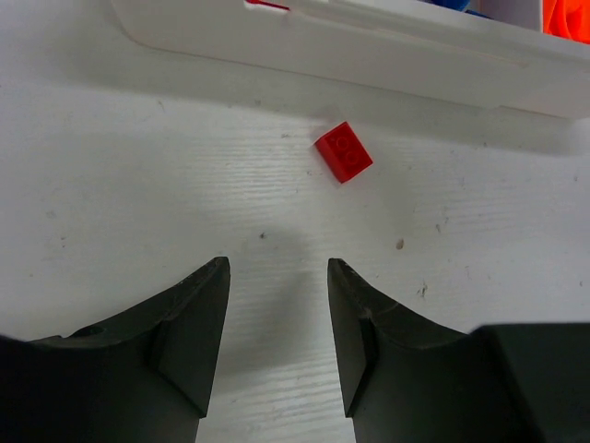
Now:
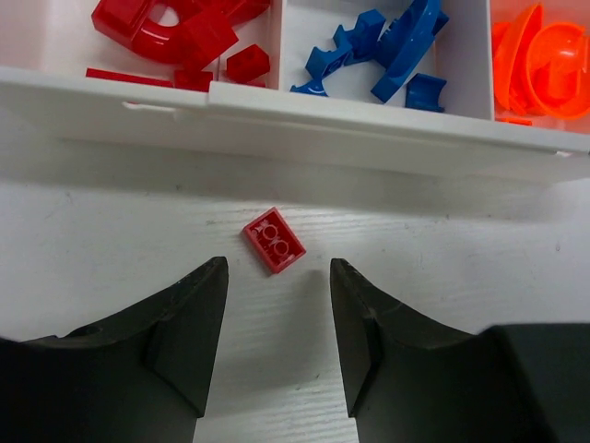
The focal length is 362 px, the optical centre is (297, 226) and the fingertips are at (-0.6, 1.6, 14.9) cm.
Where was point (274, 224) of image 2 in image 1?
[345, 136]
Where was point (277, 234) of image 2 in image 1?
[348, 145]
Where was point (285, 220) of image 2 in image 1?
[355, 133]
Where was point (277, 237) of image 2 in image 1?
[348, 148]
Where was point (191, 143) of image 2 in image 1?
[274, 58]
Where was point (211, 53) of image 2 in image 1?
out of view
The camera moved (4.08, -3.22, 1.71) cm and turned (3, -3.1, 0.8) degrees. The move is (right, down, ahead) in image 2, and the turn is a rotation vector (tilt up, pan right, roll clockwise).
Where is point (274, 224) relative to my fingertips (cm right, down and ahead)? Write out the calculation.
In image 1: (345, 136)
Lens distortion: small
With the camera's turn undone = (345, 136) rotated by (-3, 3.1, -0.8) degrees = (363, 154)
Disparity in x = 363 - 274 = 89 px
Pixels from centre = 363 - 297 = 66 px
Depth = (focal length * move right - pixels from centre * move ahead) / disparity = (362 * 4.08 - 66 * 1.71) / 89 = (1476.96 - 112.86) / 89 = 1364.1 / 89 = 15.3 cm
Right of the camera = (x - centre x) * depth / focal length = (274 - 297) * 15.3 / 362 = -1.0 cm
Down from the camera = (y - centre y) * depth / focal length = (224 - 226) * 15.3 / 362 = -0.1 cm
From the fingertips = (right, down, depth) - fingertips = (-1.0, -0.1, 15.3) - (-0.6, 1.6, 14.9) = (-0.4, -1.7, 0.4) cm
Would closing now pinch that exact spot? no
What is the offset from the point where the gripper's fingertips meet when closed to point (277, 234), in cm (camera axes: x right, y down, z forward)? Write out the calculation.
In image 1: (348, 145)
Lens distortion: small
With the camera's turn undone = (348, 145) rotated by (-3, 3.1, -0.8) degrees = (367, 163)
Disparity in x = 367 - 277 = 90 px
Pixels from centre = 367 - 297 = 70 px
Depth = (focal length * move right - pixels from centre * move ahead) / disparity = (362 * 4.08 - 70 * 1.71) / 90 = (1476.96 - 119.7) / 90 = 1357.26 / 90 = 15.1 cm
Right of the camera = (x - centre x) * depth / focal length = (277 - 297) * 15.1 / 362 = -0.8 cm
Down from the camera = (y - centre y) * depth / focal length = (234 - 226) * 15.1 / 362 = 0.3 cm
From the fingertips = (right, down, depth) - fingertips = (-0.8, 0.3, 15.1) - (-0.6, 1.6, 14.9) = (-0.2, -1.3, 0.2) cm
Would closing now pinch that exact spot? maybe
